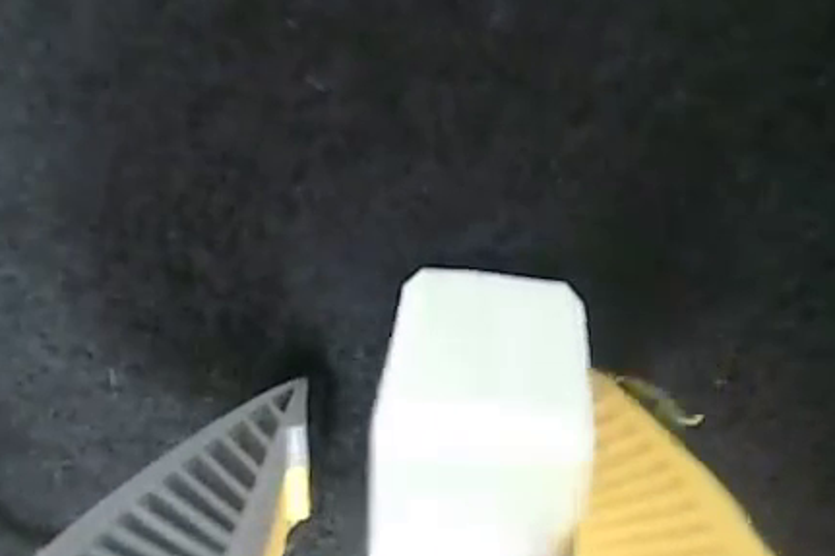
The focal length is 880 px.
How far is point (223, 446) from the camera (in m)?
0.111
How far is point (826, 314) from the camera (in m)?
0.128
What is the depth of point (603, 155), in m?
0.115
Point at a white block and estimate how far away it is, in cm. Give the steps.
Location: (481, 421)
Opposite edges: (370, 483), (580, 509)
Size in the image = √((580 − 370)² + (509 − 483)²) = 212 px
Actual size ≈ 2.4 cm
Depth = focal length × actual size ÷ size in the image = 880 × 2.4 ÷ 212 = 10.0 cm
